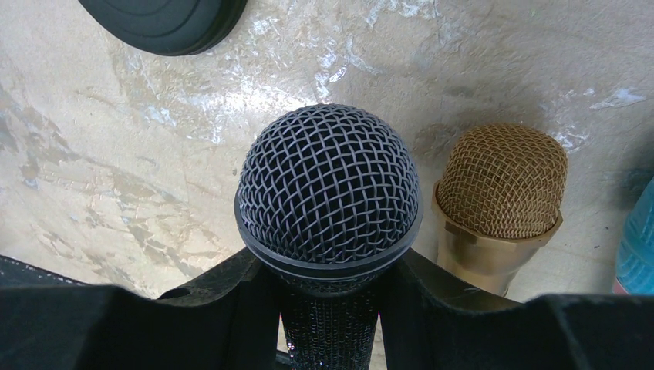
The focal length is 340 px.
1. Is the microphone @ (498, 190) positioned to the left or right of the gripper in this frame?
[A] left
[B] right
B
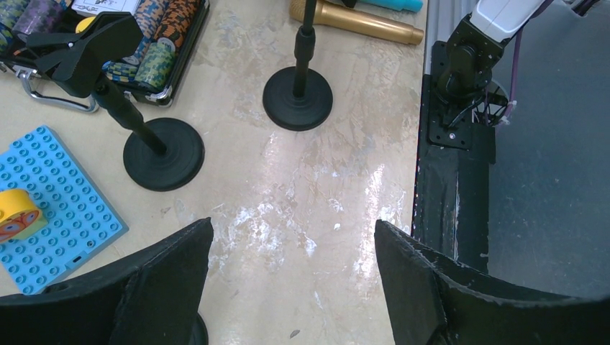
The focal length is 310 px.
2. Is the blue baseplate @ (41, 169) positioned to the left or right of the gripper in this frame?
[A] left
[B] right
A
